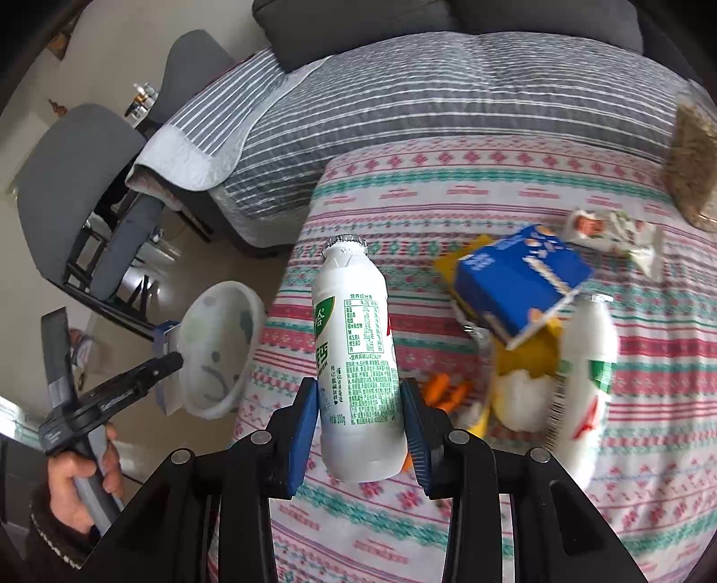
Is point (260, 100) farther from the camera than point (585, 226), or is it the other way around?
point (260, 100)

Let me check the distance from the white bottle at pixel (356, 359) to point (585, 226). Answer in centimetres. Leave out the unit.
20.6

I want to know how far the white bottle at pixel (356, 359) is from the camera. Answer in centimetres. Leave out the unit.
10.9

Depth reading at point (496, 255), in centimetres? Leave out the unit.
15.3

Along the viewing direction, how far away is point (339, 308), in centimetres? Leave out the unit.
11.6

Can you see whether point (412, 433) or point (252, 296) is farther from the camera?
point (252, 296)

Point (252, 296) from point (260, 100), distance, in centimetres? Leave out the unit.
61.2

